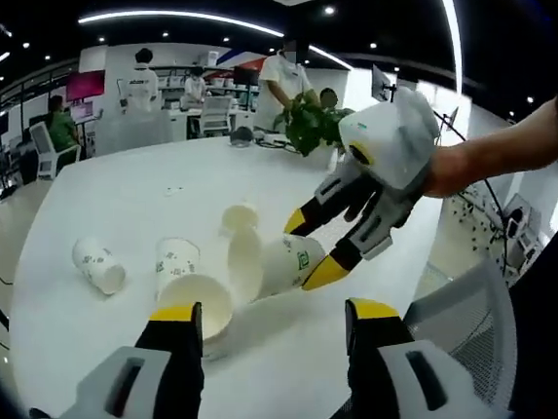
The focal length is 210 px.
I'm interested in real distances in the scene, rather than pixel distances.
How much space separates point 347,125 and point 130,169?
771 millimetres

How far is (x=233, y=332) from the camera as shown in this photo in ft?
0.769

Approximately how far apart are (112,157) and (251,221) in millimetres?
832

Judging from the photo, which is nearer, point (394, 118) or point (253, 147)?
point (394, 118)

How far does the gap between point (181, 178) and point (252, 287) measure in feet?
1.758

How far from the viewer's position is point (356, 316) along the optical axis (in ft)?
0.283

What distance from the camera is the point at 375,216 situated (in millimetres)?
178

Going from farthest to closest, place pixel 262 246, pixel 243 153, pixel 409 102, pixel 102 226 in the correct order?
1. pixel 243 153
2. pixel 102 226
3. pixel 262 246
4. pixel 409 102

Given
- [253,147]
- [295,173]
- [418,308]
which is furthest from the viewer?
[253,147]

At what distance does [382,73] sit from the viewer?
5.339 ft

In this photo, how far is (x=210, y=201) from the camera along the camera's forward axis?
1.671 feet

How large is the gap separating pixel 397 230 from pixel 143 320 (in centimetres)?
62.1

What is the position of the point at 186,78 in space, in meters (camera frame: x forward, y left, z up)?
(3.628, 2.080, 2.976)

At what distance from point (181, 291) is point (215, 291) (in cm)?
3.7

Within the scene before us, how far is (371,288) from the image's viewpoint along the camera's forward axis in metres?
0.331

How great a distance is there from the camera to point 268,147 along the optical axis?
3.435 ft

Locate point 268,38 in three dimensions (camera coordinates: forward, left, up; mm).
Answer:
(3934, 236, 4395)

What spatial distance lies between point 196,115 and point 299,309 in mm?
2930

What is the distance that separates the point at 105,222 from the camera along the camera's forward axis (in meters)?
0.353

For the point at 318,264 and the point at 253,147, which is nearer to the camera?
the point at 318,264

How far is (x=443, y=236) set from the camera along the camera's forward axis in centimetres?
211.9

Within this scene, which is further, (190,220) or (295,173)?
(295,173)

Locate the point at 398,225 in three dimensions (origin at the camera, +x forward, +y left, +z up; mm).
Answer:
(173, -115, -16)
